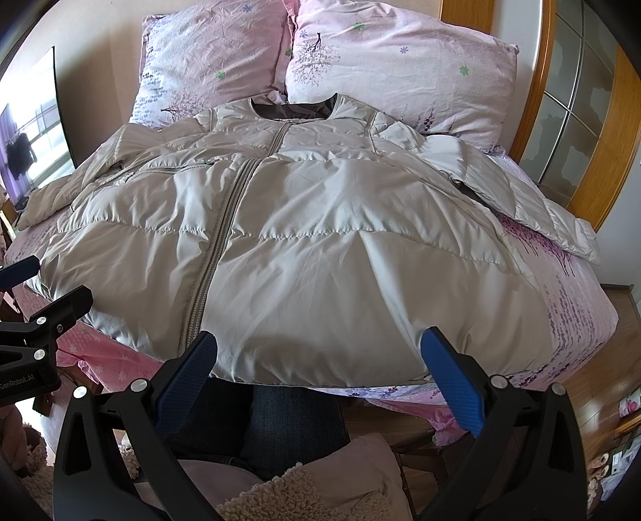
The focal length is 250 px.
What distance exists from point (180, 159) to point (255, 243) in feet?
0.570

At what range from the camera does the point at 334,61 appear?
1.318ft

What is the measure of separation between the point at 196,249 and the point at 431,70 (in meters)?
0.538

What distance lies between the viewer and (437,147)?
355 mm

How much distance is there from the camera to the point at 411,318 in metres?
0.118

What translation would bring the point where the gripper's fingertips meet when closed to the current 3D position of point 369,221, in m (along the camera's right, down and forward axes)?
(0.032, -0.062, 0.031)

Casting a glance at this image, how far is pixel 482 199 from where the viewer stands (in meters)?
0.266

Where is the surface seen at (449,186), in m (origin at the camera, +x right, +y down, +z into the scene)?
(0.151, -0.086, 0.251)

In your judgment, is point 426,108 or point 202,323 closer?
point 202,323

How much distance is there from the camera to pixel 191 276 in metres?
0.147

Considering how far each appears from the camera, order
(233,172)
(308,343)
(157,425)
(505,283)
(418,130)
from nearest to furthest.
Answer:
(157,425), (308,343), (505,283), (233,172), (418,130)

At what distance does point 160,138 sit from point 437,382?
0.534 meters

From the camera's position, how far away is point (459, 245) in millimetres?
168

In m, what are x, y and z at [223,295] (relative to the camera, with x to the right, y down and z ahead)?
(-0.056, 0.020, 0.135)

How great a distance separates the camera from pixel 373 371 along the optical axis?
109mm

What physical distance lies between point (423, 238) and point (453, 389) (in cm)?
11.3

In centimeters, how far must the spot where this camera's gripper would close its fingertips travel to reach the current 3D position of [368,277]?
3.7

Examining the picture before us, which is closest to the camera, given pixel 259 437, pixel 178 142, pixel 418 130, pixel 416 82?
pixel 259 437

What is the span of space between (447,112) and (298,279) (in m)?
0.527

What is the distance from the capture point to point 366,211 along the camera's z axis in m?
0.165

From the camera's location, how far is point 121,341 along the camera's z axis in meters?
0.115

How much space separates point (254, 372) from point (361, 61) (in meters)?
0.562

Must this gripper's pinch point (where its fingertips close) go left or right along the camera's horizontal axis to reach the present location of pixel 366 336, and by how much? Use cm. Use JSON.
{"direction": "right", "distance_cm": 2.1}

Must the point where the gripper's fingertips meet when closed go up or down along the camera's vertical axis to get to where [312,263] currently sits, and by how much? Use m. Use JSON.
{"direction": "up", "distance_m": 0.035}

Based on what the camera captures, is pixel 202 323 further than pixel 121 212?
No

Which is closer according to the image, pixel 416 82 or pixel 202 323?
pixel 202 323

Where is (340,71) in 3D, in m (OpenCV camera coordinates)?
(0.044, -0.405, 0.414)
